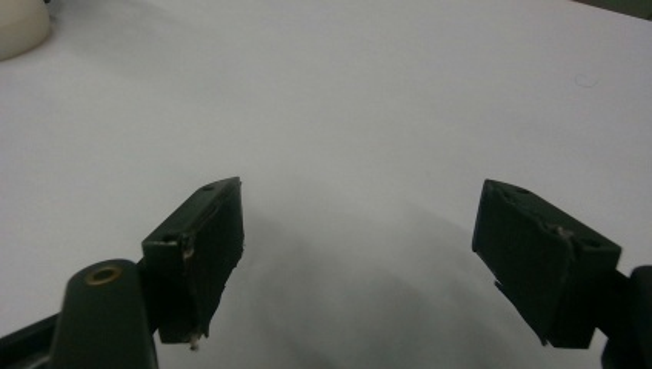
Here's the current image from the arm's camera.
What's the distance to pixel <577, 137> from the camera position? I'd say 0.195 m.
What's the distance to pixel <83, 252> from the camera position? I'd say 0.124 m.
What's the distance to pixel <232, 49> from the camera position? I'd say 0.215 m.
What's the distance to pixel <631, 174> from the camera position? I'd say 0.180 m.
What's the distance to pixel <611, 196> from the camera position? I'd say 0.168 m.
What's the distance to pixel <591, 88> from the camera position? I'd say 0.229 m.
